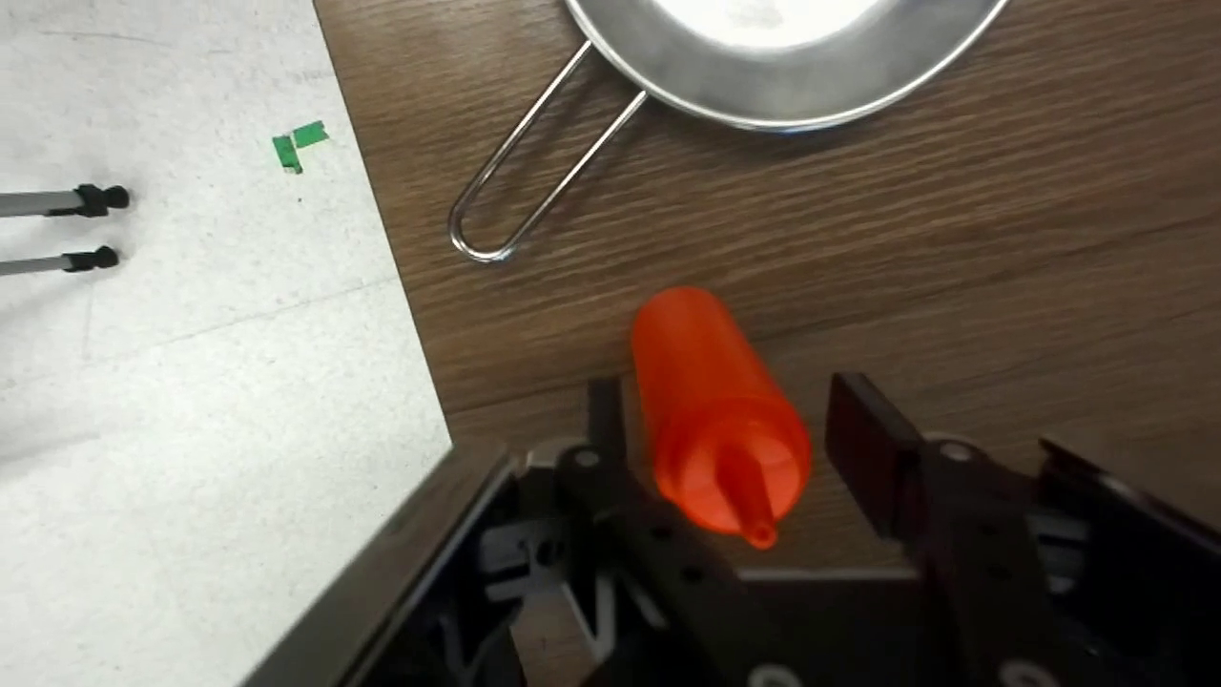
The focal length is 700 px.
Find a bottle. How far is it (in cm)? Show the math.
Location: (701, 363)
Edge pixels: (651, 463), (774, 379)
Apparent size = √((774 − 651)² + (463 − 379)²) = 149 px
True size ≈ 3.5 cm
Depth = focal length × true size / apparent size = 700 × 3.5 / 149 = 16.4 cm
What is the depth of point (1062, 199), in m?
0.222
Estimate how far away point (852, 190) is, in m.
0.222
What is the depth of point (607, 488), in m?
0.116
